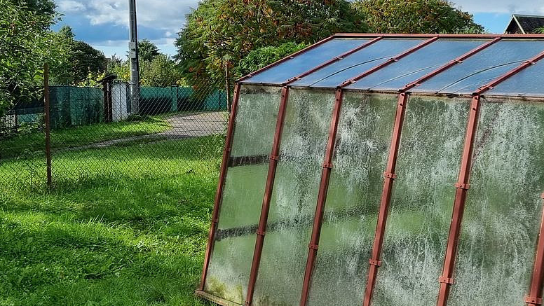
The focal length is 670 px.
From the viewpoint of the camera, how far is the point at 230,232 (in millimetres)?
6530

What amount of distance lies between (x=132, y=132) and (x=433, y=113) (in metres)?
17.5

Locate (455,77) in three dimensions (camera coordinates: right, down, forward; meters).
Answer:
(1.46, -0.60, 5.22)

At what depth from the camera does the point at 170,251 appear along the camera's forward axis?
8.25 metres

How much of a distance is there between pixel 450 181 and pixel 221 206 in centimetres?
261

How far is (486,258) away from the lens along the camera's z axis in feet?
14.6

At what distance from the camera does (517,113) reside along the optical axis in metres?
4.44

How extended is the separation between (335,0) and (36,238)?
18.4 metres

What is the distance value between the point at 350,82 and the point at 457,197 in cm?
154

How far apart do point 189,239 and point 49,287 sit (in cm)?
220

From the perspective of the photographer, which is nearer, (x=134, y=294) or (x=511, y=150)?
(x=511, y=150)

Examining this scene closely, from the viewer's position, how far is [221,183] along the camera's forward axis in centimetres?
665

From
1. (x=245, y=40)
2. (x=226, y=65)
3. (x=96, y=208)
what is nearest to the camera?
(x=96, y=208)

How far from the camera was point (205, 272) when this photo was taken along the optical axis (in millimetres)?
6718

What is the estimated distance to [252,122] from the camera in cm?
649

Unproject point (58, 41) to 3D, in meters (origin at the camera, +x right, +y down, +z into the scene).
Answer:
(-4.17, -2.19, 13.34)

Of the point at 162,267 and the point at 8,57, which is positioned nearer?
the point at 162,267

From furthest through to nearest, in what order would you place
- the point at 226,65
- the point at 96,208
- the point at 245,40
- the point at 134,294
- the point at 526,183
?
the point at 245,40
the point at 226,65
the point at 96,208
the point at 134,294
the point at 526,183

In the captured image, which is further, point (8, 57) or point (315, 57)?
point (8, 57)

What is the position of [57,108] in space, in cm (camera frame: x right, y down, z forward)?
(-706, -147, 2251)

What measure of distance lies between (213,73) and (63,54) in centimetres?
993

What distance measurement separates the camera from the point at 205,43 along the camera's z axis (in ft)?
80.4

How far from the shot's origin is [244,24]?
23.5m
